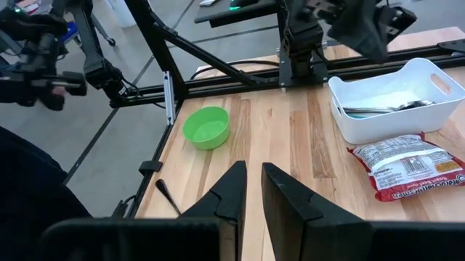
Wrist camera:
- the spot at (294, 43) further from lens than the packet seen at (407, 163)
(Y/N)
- Y
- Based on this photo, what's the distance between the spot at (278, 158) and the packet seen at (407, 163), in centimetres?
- 22.2 cm
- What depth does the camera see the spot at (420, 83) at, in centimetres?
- 48.6 cm
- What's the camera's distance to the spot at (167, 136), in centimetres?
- 64.3 cm
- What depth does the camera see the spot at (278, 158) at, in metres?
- 0.499 m
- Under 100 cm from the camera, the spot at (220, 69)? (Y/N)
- Y
